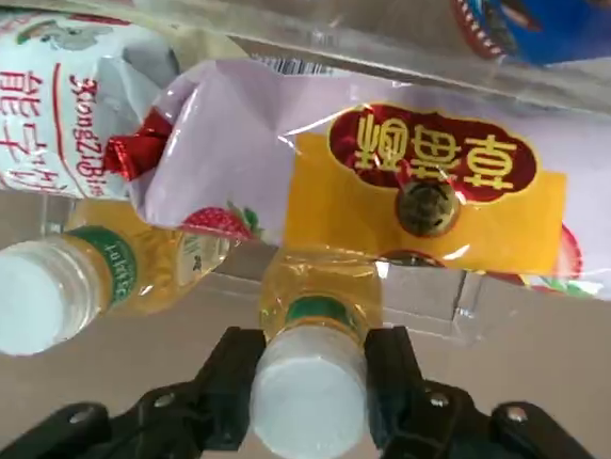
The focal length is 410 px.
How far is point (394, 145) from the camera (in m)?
0.121
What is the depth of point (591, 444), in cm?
33.2
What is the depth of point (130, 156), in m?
0.119
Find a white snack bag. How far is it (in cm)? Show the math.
Pixel: (63, 115)
Edges: (83, 196), (89, 18)
Span in the image = √((89 − 83)² + (196 − 18)²) = 178 px
Actual span ≈ 5.8 cm
Depth = focal length × actual span / span in the image = 410 × 5.8 / 178 = 13.4 cm
